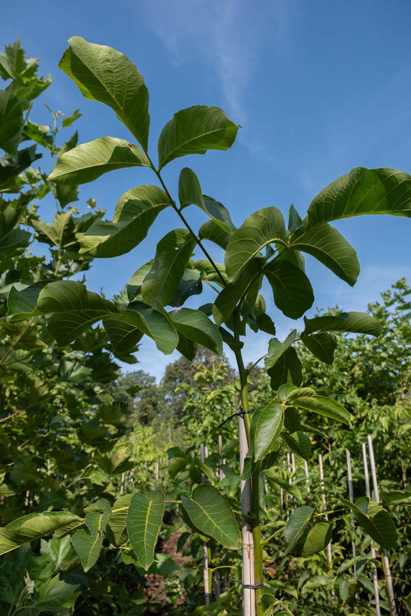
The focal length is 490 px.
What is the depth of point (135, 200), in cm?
123.3
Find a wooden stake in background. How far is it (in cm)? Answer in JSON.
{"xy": [351, 514], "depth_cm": 301.6}
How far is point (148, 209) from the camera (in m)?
1.246
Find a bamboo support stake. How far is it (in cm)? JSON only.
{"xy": [204, 544], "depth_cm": 253.1}
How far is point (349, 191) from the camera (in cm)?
117.0
